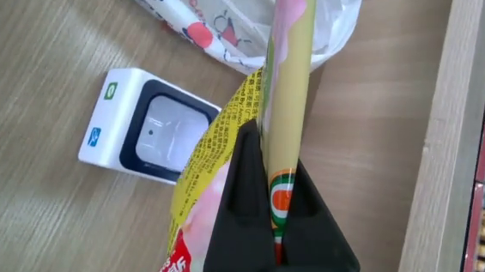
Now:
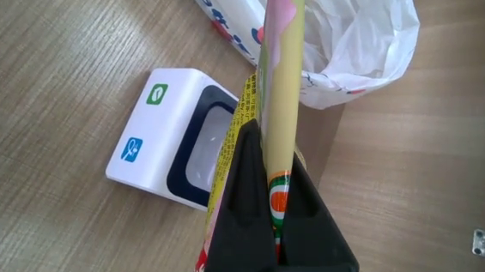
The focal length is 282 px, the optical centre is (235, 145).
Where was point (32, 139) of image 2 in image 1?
[15, 135]
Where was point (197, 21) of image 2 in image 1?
[147, 22]
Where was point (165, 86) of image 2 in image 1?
[116, 83]
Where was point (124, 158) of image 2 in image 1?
[89, 144]
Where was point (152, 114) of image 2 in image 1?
[107, 107]
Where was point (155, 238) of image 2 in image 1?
[132, 208]
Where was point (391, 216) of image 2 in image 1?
[360, 179]
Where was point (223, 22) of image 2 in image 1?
[166, 22]
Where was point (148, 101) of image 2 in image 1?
[105, 97]
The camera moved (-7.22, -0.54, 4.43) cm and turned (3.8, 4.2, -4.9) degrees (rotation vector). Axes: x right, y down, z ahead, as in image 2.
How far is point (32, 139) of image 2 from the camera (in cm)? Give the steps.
Same point in image 1: (15, 135)
Lens distortion: small
Corrected for the turn = (15, 135) rotated by (-3.8, -4.2, 4.9) degrees = (-19, 133)
Parallax in x = -19 − 32 = -51 px
Pixels from centre = -19 − 235 = -254 px
Depth = (focal length × move right − pixels from centre × move ahead) ÷ parallax = (282 × (-7.22) − (-254) × 4.43) ÷ (-51) = (-2036.04 − (-1125.22)) ÷ (-51) = -910.82 ÷ (-51) = 17.9 cm
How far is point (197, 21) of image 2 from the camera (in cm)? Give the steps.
Same point in image 1: (147, 22)
Lens distortion: small
Corrected for the turn = (147, 22) rotated by (-3.8, -4.2, 4.9) degrees = (137, 33)
Parallax in x = 137 − 197 = -60 px
Pixels from centre = 137 − 235 = -98 px
Depth = (focal length × move right − pixels from centre × move ahead) ÷ parallax = (282 × (-7.22) − (-98) × 4.43) ÷ (-60) = (-2036.04 − (-434.14)) ÷ (-60) = -1601.9 ÷ (-60) = 26.7 cm
